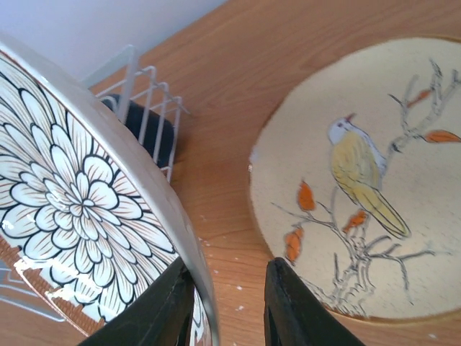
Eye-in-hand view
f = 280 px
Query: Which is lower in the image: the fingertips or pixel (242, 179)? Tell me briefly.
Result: In the image, the fingertips appear lower than pixel (242, 179).
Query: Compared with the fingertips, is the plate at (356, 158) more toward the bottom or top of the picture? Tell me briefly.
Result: The plate at (356, 158) is nearer the top of the picture than the fingertips.
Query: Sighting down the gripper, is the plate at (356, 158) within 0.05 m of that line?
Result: no
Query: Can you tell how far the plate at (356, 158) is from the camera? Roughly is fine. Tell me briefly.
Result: Roughly 0.21 m from the viewpoint.
